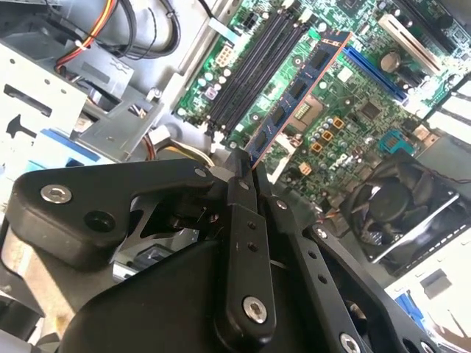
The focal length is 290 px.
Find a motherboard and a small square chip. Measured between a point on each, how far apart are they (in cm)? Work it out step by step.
Motherboard: at (405, 56), depth ≈ 30.6 cm
Small square chip: at (370, 109), depth ≈ 33.4 cm
Gap across the image ≈ 5.6 cm
Depth gap = 33.4 − 30.6 = 2.8 cm
Straight-line distance = √(gap across the image² + depth gap²) = √(5.6² + 2.8²) = 6.3 cm
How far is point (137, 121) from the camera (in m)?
0.273
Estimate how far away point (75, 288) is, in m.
0.062
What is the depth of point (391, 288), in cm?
25.5
